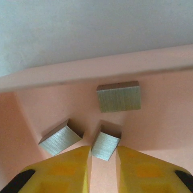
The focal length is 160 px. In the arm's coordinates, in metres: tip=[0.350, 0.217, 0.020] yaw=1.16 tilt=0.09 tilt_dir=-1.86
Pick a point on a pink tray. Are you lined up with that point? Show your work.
Pink tray: at (183, 121)
Spot straight below the gripper: (104, 152)
Gap right in the picture ≈ 0.041 m
Gap up in the picture ≈ 0.024 m
Picture right, in the arm's axes = (cos(yaw), sin(yaw)) = (cos(1.16), sin(1.16)) = (0.399, 0.917)
Picture up, in the arm's axes = (-sin(yaw), cos(yaw)) = (-0.917, 0.399)
Move = gap right * picture right + gap up * picture up = 0.041 * (0.399, 0.917) + 0.024 * (-0.917, 0.399) = (-0.006, 0.047) m
Goal = tip + move = (0.350, 0.217) + (-0.006, 0.047) = (0.344, 0.264) m
Length of the move = sqrt((-0.006)^2 + 0.047^2) = 0.047 m
Lined up (within 0.02 m)? 0.047 >= 0.02, so no
